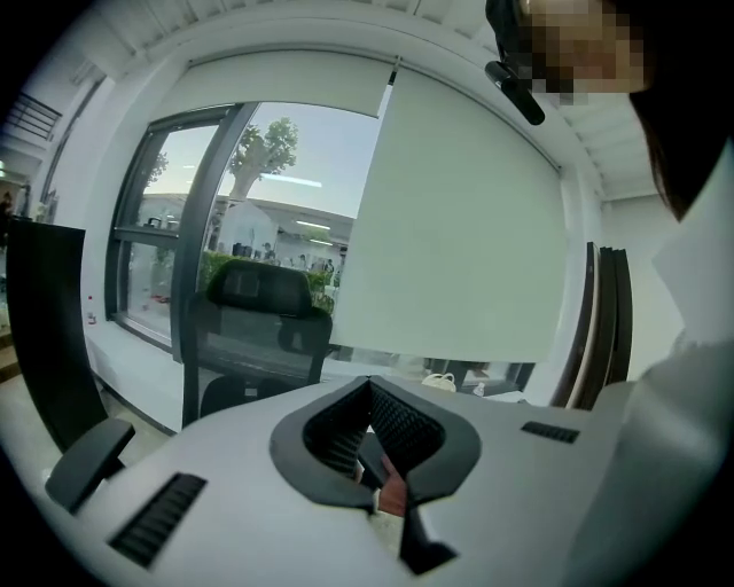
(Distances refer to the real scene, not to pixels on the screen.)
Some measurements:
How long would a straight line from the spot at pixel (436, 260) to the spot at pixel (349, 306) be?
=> ~463 mm.
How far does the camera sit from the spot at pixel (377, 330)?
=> ~777 mm.
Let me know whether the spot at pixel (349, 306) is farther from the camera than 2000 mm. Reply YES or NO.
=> NO.
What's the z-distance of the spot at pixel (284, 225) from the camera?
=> ~730 mm.
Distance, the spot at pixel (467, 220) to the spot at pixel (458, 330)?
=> ~585 mm.
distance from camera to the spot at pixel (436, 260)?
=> ~788 mm.
